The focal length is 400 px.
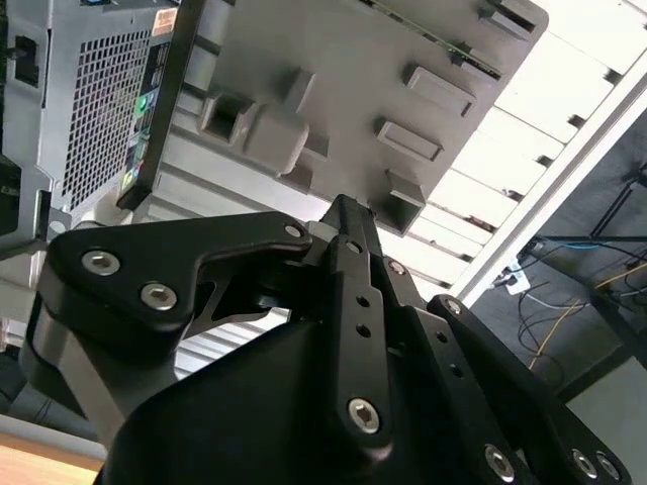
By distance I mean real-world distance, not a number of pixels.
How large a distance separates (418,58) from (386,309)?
0.853 feet

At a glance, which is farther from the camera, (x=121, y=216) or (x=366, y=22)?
(x=121, y=216)

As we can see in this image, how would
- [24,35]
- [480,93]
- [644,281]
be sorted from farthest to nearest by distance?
[644,281]
[480,93]
[24,35]

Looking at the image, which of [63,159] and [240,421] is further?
[63,159]

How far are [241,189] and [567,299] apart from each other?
1446mm

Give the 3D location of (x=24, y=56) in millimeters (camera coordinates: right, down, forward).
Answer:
(-128, -79, 171)

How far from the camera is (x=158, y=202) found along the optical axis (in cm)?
39.8

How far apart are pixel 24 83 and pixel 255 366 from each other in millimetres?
184

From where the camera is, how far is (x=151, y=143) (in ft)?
1.136

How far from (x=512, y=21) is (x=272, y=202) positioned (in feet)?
0.803

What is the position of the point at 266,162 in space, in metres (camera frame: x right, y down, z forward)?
(-0.030, -0.042, 0.218)

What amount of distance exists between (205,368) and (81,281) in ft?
0.087

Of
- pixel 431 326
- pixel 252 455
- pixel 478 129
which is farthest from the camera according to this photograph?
pixel 478 129

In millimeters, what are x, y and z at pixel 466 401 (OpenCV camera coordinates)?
(28, 32, 78)

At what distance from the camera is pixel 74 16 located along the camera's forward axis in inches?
6.95

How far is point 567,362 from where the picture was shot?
1612 mm

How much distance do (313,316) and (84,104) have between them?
19.5cm

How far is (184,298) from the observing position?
0.251ft

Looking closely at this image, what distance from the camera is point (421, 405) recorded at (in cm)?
8.3

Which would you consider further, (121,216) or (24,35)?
(121,216)

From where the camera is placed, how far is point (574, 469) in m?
0.079

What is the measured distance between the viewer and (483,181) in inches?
14.72

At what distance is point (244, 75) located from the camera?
0.326 m
